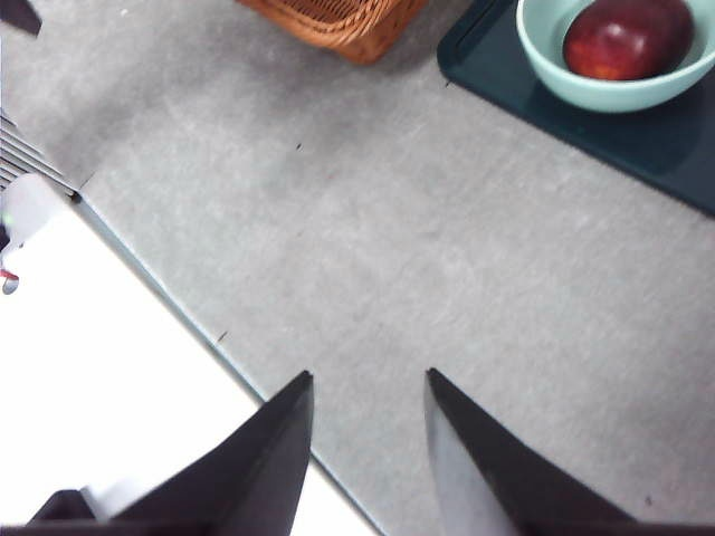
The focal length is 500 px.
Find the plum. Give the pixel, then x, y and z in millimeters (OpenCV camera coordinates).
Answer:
(628,36), at (144, -127, 278)

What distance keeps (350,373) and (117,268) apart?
221 mm

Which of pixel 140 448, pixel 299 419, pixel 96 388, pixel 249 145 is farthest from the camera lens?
pixel 249 145

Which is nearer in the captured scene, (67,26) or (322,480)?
(322,480)

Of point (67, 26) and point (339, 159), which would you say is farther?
point (67, 26)

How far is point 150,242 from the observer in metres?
0.41

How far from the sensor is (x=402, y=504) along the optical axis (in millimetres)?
283

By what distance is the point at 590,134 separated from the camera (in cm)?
31.9

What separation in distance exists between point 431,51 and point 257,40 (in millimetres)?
164

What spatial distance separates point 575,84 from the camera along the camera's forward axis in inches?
10.79

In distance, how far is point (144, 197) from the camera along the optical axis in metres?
0.43

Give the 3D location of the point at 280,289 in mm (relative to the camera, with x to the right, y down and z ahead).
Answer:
(-60, 16, 355)

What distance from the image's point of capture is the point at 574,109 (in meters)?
0.33

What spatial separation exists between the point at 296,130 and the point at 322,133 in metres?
0.02

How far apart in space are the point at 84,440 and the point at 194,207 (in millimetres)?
188

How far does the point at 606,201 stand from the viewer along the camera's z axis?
306mm

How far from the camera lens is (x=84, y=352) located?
1.271 feet

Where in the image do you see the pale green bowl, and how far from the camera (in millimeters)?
(559, 79), 282 millimeters

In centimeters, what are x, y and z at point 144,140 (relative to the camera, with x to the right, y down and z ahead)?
(-19.8, -11.3, 45.2)

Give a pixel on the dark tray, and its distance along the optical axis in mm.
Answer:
(659,141), 305 mm
